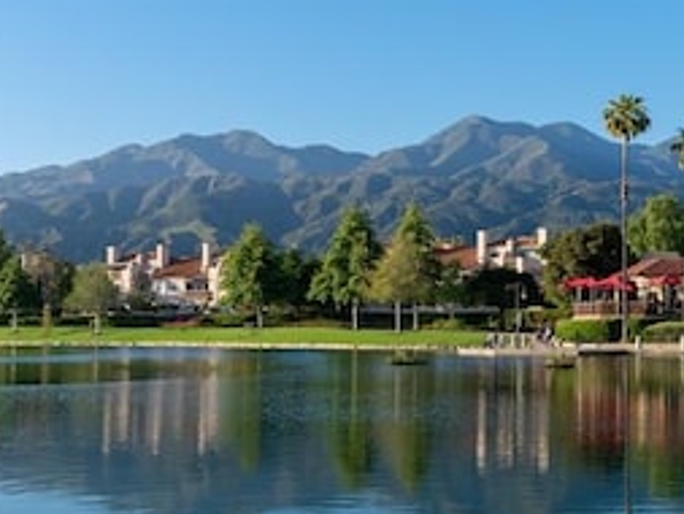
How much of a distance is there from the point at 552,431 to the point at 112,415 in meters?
15.8

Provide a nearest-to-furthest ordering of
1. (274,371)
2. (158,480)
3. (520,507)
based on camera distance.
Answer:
(520,507) < (158,480) < (274,371)

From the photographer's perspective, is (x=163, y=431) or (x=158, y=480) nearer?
(x=158, y=480)

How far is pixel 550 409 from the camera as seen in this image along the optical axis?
45.0 m

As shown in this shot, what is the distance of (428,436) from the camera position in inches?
1459

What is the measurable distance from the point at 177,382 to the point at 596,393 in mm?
20518

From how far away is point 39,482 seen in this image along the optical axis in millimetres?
29435

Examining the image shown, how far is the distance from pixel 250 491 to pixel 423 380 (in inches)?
1364

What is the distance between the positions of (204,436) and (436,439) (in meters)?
6.72

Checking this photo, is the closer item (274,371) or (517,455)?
(517,455)

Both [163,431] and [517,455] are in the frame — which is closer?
[517,455]

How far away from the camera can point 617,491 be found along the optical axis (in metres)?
26.0

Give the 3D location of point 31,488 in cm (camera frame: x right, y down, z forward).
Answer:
(-632, 473, 2865)

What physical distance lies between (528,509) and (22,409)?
1134 inches

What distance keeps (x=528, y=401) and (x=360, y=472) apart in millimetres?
19748

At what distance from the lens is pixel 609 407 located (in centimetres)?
4556

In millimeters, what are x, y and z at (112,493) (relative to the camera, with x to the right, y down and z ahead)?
(-4508, 4684, 27518)

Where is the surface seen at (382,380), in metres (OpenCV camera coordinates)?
(1.90, 5.63, 62.10)

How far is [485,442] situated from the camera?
35.3 meters

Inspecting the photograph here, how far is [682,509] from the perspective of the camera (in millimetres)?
23438

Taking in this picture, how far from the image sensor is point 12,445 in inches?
1472

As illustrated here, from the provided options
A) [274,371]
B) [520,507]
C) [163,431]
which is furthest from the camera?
[274,371]

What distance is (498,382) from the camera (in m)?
59.3
